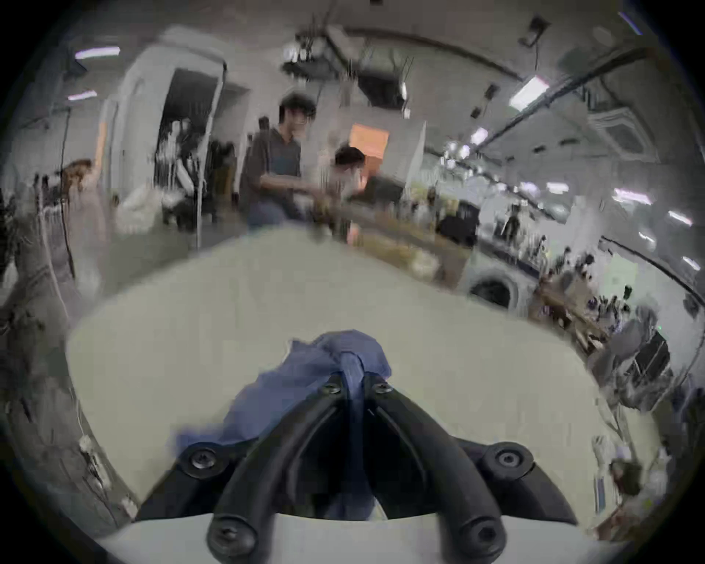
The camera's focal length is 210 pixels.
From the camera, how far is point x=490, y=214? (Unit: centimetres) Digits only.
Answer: 646.6
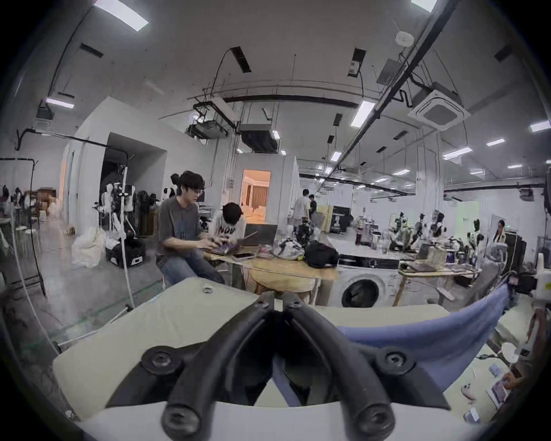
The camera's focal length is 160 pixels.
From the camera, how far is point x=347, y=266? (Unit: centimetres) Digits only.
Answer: 116.7
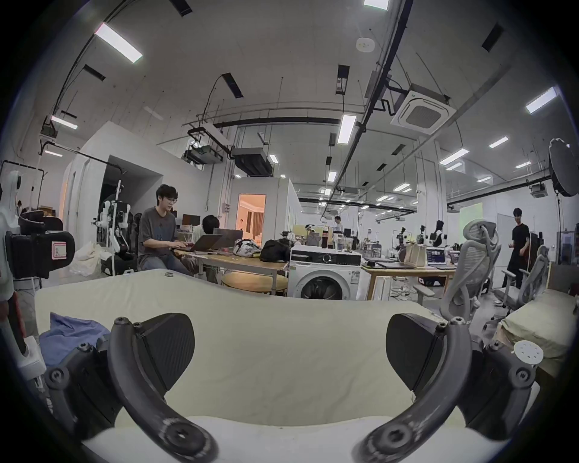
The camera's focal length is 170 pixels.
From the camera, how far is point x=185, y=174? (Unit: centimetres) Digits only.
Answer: 487.8
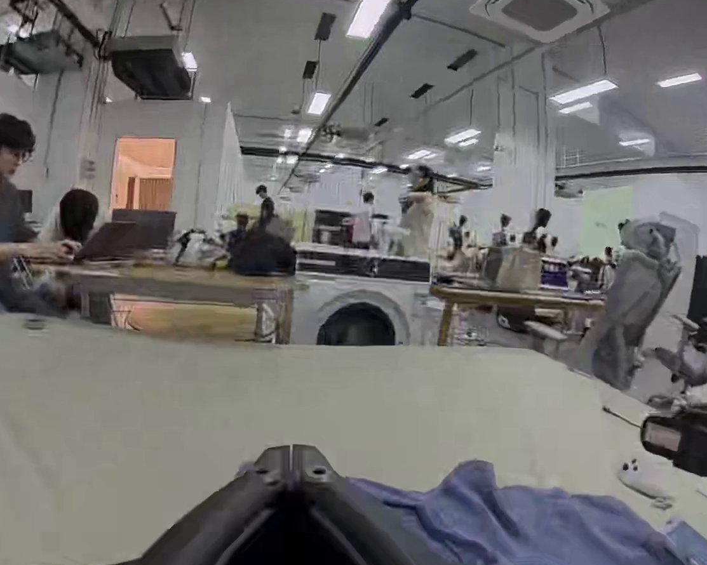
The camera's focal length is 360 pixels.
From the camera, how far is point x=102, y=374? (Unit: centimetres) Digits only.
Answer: 61.9
